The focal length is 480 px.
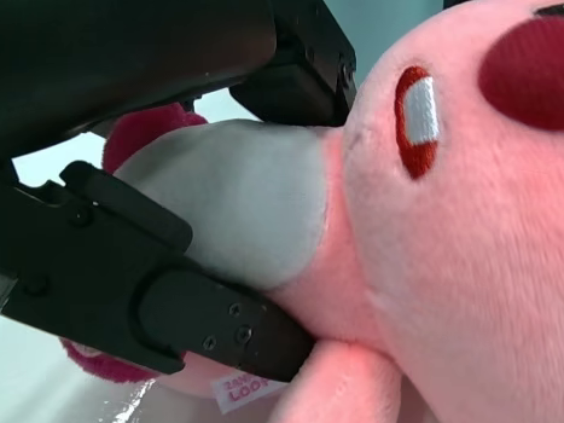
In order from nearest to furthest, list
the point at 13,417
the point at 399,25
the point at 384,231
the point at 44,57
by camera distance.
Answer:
1. the point at 44,57
2. the point at 384,231
3. the point at 13,417
4. the point at 399,25

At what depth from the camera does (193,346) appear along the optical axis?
96mm

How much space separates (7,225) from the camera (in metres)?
0.075

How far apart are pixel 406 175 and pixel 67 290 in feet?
0.202

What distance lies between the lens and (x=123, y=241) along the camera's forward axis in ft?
0.281

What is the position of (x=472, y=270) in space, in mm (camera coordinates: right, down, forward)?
(31, 9, 78)

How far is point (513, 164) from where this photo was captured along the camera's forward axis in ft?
0.247

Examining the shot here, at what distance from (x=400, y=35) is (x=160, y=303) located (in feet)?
0.697

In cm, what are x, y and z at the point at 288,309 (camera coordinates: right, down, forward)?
(0.1, 2.1, 10.5)

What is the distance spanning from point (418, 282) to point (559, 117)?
0.035 metres

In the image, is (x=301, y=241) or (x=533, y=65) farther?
(x=301, y=241)

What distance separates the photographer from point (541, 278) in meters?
0.072

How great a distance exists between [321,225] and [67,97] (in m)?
0.053

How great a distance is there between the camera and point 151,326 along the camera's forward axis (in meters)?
0.091

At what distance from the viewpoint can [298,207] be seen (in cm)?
9.9

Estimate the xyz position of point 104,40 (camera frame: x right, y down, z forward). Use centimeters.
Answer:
(-2.4, -2.3, 6.4)

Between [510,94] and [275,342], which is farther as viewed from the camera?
[275,342]

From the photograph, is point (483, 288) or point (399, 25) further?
point (399, 25)

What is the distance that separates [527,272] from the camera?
73 mm

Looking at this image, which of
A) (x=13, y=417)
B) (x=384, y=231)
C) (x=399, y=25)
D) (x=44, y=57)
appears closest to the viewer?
(x=44, y=57)

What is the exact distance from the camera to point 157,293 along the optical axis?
90 mm

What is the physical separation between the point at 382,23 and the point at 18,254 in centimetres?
22.1
